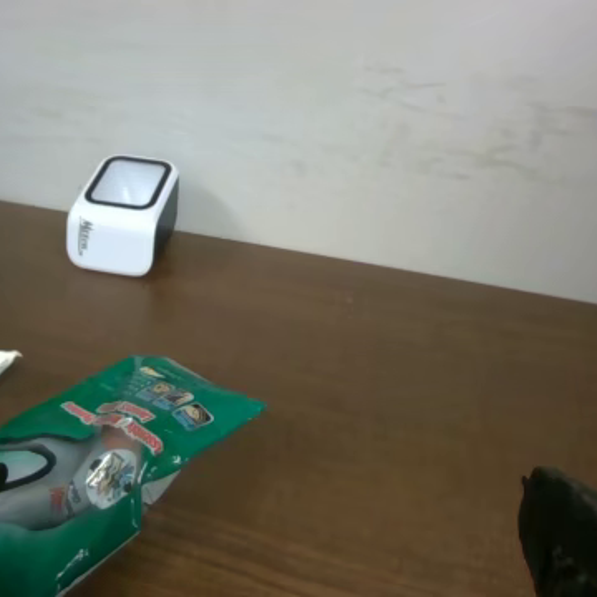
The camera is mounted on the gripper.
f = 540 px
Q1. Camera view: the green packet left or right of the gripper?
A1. In this image, the green packet sits on the gripper's left.

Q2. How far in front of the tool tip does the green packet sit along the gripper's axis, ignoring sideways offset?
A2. Projected onto the approach axis, the distance from the fingertips to the green packet comes to 6.3 in.

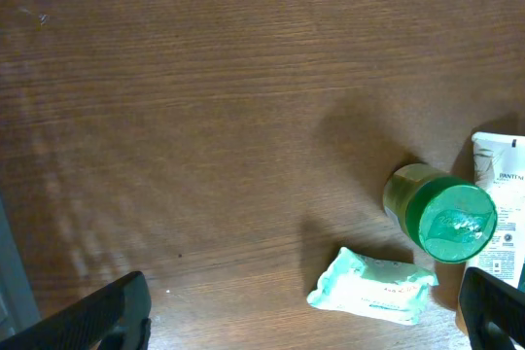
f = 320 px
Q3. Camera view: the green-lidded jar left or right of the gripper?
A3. In this image, the green-lidded jar sits on the gripper's right.

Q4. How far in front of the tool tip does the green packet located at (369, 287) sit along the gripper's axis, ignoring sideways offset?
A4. Projected onto the approach axis, the distance from the fingertips to the green packet located at (369, 287) comes to 6.0 in.

